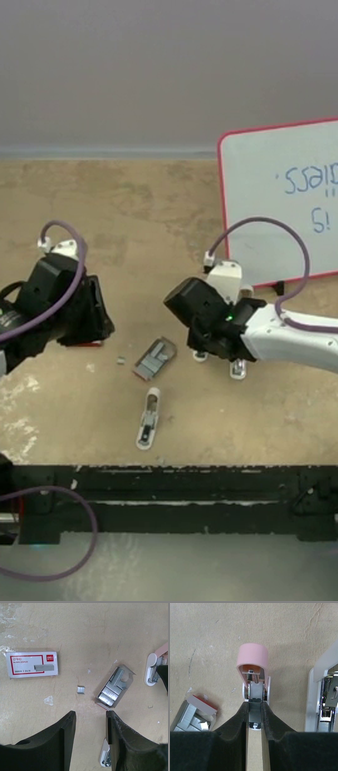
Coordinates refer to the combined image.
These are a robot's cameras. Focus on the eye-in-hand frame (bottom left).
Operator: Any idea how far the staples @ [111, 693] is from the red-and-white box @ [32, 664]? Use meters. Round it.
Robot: Looks like 0.15 m.
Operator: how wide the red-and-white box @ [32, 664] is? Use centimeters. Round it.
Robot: About 4 cm, judging by the image.
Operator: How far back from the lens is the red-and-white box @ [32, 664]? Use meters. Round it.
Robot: Approximately 0.22 m.
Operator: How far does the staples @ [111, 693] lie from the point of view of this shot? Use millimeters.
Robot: Around 285 mm.
